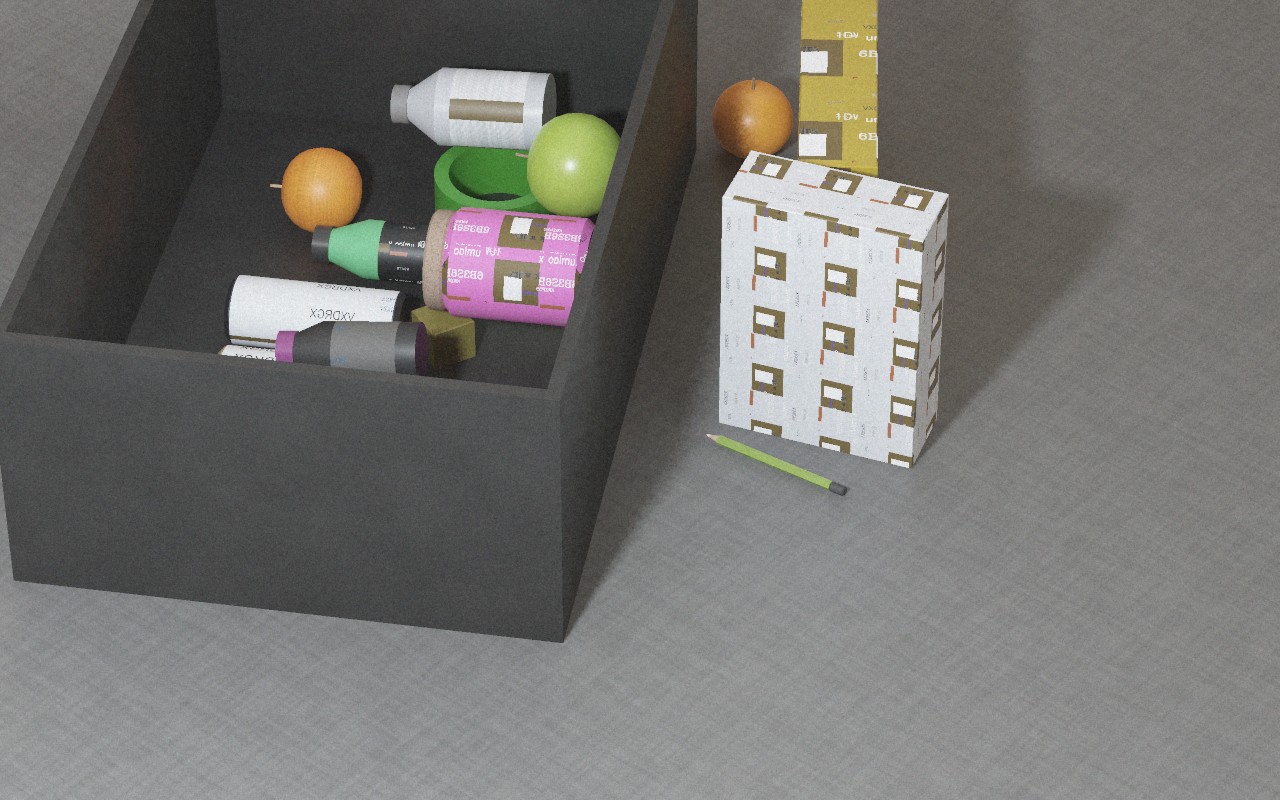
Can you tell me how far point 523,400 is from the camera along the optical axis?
9.964ft

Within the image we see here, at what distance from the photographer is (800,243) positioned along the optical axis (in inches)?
127.07

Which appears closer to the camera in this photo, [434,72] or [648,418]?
[648,418]

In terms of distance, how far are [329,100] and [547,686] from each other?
701mm

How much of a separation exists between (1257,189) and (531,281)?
2.073ft

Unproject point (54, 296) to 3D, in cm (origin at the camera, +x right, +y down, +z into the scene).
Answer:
(-41.8, -7.4, 320.9)

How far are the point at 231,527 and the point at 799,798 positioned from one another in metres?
0.446

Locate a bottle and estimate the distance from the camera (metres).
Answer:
(478,107), 3.502 metres

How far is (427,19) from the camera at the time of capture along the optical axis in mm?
3580

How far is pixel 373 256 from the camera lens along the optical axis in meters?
3.460

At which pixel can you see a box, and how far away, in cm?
(831, 307), 325.3 cm

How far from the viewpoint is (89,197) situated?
3.277m

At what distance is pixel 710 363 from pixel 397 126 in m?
0.394

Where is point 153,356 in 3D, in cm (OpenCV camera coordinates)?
(-33.2, -3.0, 306.9)

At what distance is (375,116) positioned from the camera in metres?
3.649

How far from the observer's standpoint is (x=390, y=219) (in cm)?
355.2

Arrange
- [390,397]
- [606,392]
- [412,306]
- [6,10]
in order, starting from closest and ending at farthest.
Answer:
[390,397], [606,392], [412,306], [6,10]

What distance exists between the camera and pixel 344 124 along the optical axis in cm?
365.2
